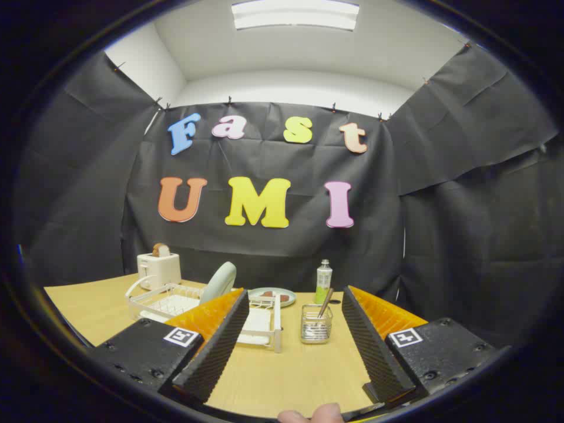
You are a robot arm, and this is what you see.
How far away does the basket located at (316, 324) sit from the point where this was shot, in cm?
36.5 centimeters
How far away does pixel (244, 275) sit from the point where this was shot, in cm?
94.6 centimeters
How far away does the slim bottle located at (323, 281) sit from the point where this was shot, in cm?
66.1 centimeters
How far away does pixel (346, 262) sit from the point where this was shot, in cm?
98.8 centimeters
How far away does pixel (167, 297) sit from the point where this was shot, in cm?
51.5 centimeters
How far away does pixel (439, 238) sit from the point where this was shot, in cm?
68.3 centimeters
